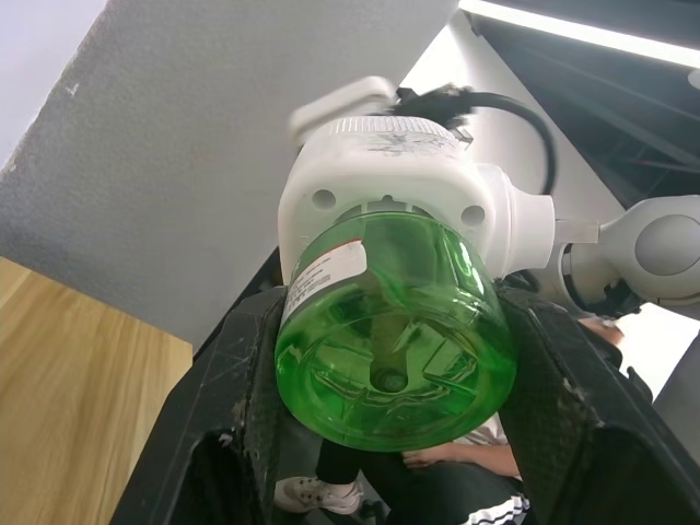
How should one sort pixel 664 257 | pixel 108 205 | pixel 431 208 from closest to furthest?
pixel 431 208 < pixel 664 257 < pixel 108 205

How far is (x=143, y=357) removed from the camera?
17.69 inches

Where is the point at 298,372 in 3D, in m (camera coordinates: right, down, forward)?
(-0.009, 0.020, 0.078)

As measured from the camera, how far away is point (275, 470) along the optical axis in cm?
7.6

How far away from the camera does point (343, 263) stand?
77 millimetres

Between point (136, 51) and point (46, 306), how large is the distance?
33.5 centimetres

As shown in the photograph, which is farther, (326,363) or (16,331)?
(16,331)

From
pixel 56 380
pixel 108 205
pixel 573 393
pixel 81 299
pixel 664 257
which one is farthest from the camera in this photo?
pixel 108 205

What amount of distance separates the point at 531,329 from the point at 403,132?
66 mm

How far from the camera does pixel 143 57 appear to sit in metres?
0.554

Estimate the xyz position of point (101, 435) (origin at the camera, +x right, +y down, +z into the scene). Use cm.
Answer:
(-19.1, 13.8, 33.6)

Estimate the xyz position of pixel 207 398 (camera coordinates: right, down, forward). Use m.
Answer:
(-0.020, 0.020, 0.062)

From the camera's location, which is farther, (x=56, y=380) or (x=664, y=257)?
(x=56, y=380)

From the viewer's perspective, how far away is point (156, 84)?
576 millimetres

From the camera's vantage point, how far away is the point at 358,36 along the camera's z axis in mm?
680

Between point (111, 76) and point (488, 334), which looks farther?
point (111, 76)

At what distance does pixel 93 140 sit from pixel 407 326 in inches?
24.61

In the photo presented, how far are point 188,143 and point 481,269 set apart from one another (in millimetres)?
623

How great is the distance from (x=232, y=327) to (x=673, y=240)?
0.271 meters

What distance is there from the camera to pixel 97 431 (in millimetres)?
336

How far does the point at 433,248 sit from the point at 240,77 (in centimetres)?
62.2

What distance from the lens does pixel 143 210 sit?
64.3 centimetres

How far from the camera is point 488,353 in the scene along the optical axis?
0.074 meters
